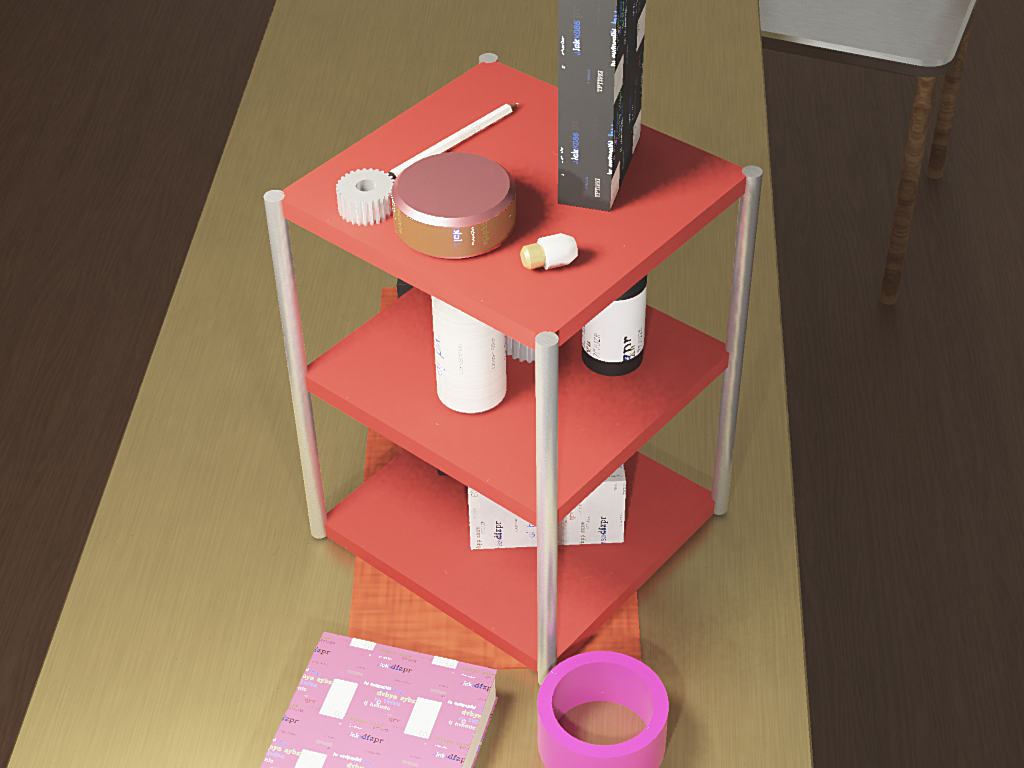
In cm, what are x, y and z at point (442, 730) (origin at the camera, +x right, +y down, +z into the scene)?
(-5.1, 25.7, 123.5)

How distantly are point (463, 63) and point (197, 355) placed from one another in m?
0.576

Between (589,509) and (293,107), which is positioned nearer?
(589,509)

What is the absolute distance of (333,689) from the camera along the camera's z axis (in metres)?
1.264

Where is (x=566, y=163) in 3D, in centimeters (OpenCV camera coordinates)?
(3.8, -15.2, 115.1)

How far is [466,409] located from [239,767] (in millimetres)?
319

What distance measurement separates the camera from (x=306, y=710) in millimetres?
1250

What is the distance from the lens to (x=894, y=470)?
246.4cm

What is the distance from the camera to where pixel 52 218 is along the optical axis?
2956 millimetres

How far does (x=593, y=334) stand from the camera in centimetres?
127.4

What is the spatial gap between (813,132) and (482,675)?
81.03 inches

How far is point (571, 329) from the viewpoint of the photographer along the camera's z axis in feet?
3.579

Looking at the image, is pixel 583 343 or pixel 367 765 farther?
pixel 583 343

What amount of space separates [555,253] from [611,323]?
6.35 inches

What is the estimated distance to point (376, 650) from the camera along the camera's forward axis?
4.237 feet

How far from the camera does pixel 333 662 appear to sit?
1283 mm

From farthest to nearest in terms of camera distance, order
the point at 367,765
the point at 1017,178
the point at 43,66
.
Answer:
the point at 43,66 > the point at 1017,178 > the point at 367,765
